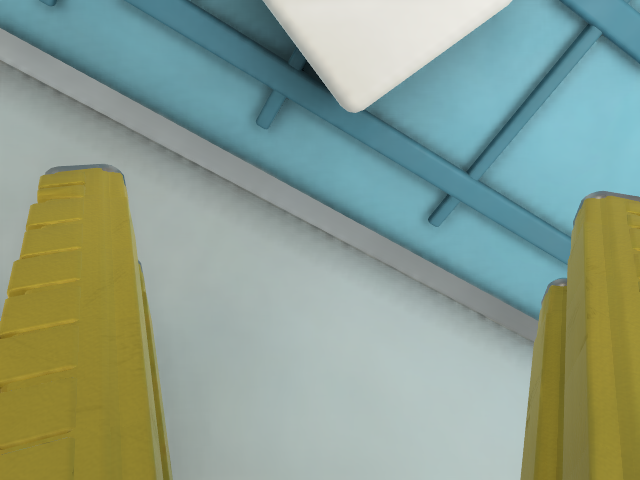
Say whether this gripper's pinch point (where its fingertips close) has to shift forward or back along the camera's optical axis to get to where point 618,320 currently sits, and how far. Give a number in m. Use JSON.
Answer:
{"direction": "back", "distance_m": 0.056}

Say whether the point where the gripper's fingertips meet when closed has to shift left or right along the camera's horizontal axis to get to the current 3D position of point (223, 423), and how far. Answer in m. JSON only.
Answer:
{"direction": "left", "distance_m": 0.042}

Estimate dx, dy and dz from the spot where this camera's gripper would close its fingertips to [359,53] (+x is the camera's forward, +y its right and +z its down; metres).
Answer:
(0.068, 0.009, -0.082)

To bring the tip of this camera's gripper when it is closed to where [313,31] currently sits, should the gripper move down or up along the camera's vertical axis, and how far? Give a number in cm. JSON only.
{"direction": "up", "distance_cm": 8.9}

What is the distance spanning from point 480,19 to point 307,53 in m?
0.075

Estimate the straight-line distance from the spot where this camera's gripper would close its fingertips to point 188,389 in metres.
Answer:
0.080

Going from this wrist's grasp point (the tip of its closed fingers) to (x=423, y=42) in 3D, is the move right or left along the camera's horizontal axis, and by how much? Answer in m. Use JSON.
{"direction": "right", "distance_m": 0.036}

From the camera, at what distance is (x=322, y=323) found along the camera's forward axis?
24.5 cm

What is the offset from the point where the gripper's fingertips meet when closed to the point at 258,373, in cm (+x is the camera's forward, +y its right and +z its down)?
(5.0, -3.3, 5.3)

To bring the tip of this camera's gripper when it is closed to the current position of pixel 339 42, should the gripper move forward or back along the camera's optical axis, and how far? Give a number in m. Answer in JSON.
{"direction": "forward", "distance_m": 0.066}

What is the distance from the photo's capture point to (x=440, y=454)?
0.717 feet

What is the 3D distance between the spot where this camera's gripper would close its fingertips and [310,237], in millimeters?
161

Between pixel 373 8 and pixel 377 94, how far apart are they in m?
0.036

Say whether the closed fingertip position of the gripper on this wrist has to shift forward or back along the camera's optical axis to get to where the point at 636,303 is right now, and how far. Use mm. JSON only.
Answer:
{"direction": "back", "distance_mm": 53}

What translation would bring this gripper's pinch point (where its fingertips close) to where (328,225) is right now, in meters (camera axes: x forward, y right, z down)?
(0.303, -0.001, -0.014)

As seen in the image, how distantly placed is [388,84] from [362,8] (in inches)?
1.34

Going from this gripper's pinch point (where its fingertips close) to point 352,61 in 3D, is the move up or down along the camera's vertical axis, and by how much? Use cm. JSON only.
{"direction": "up", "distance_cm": 7.9}

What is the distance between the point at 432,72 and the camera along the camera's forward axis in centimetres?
26.3

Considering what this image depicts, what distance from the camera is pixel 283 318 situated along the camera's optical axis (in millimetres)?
232

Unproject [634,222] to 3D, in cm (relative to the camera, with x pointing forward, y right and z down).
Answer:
(11.8, 7.5, -0.4)
